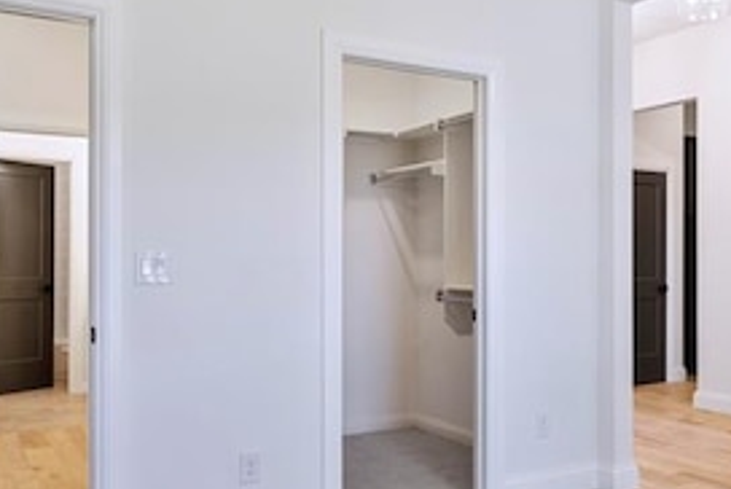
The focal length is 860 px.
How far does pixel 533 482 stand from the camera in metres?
4.03

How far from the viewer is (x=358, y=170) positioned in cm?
580

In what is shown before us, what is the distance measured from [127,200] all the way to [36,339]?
202 inches

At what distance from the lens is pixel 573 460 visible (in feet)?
13.6

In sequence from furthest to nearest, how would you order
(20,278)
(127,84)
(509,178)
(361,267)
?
(20,278) → (361,267) → (509,178) → (127,84)

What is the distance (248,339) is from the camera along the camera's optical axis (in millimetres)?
3500

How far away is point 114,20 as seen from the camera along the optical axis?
3.29 meters

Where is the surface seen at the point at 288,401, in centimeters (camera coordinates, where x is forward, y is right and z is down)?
(357, -28, 62)

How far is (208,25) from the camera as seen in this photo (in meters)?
3.43

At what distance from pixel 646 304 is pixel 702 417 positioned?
158cm

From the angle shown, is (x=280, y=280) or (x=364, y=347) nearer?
(x=280, y=280)

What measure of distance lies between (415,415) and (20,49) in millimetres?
3477

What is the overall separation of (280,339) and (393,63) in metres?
1.27

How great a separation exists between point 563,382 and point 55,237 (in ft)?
20.2

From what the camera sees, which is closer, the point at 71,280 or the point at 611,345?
the point at 611,345

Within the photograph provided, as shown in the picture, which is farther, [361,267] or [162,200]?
[361,267]

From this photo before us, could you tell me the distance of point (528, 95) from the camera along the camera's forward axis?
405 cm

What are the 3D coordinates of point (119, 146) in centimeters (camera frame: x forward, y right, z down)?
(330, -84, -35)

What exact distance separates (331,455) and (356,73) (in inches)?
108

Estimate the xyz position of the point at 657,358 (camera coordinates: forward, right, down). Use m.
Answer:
(7.22, 2.56, 1.01)

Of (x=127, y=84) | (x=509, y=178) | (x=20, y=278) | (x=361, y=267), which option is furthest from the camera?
(x=20, y=278)

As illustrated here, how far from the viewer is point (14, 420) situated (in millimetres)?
6656

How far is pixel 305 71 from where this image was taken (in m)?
3.58
